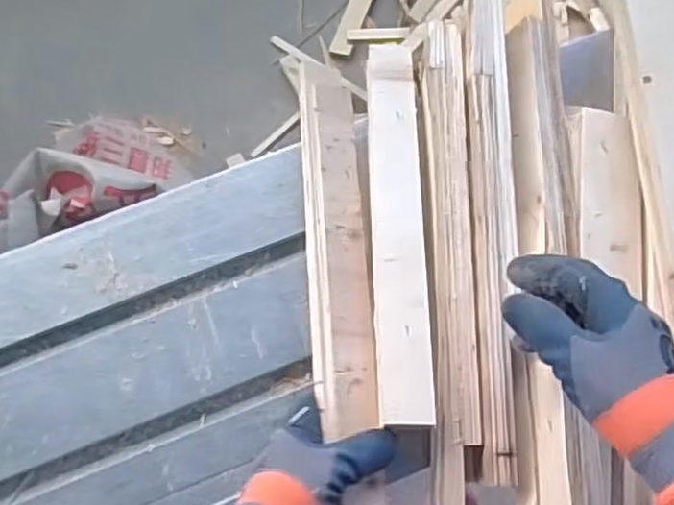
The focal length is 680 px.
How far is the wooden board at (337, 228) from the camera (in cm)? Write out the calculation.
Edge pixels: (321, 64), (347, 438)
Real size ~ 30.9 cm
Apparent size = sqrt((347 - 321)**2 + (438 - 64)**2) = 375 px
Distance from the camera = focal length * real size / apparent size = 680 * 30.9 / 375 = 56.0 cm
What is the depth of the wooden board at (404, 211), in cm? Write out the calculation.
Edge pixels: (390, 44), (407, 425)
Real size ~ 31.2 cm
Apparent size = sqrt((407 - 390)**2 + (425 - 44)**2) = 381 px
Distance from the camera = focal length * real size / apparent size = 680 * 31.2 / 381 = 55.7 cm
